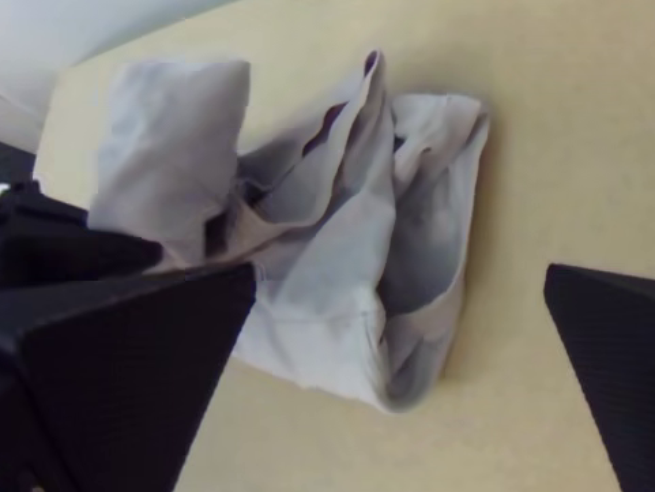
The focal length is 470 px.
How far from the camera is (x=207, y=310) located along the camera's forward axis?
9.1cm

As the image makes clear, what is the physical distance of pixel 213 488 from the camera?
383mm

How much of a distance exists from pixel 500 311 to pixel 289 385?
0.168 metres

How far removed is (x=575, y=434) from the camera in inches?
9.21

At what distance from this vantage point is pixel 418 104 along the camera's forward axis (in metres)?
0.275

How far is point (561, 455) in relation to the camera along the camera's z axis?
0.236 m

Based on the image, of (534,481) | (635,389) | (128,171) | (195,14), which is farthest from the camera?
(195,14)

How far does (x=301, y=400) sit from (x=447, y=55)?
10.87 inches

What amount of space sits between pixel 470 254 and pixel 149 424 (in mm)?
244

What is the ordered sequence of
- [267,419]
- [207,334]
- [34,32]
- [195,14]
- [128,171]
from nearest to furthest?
1. [207,334]
2. [128,171]
3. [267,419]
4. [195,14]
5. [34,32]

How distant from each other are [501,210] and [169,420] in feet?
0.804

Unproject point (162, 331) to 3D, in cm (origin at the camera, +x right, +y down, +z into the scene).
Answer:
(-2.9, 1.6, 7.7)

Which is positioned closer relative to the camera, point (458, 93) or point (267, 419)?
point (458, 93)

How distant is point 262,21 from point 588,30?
30.8 centimetres

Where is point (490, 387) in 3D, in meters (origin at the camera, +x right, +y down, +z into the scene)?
(0.095, 0.090, 0.266)

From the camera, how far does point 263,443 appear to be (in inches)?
14.02

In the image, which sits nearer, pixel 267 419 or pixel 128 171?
pixel 128 171

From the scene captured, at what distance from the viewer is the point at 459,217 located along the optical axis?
0.275m

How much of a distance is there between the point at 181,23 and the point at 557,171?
0.464 meters

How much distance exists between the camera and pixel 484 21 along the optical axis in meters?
0.294

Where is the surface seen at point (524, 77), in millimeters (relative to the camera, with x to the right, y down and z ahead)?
(129, -109, 274)

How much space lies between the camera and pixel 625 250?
0.230 metres

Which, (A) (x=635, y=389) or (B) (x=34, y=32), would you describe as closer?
(A) (x=635, y=389)
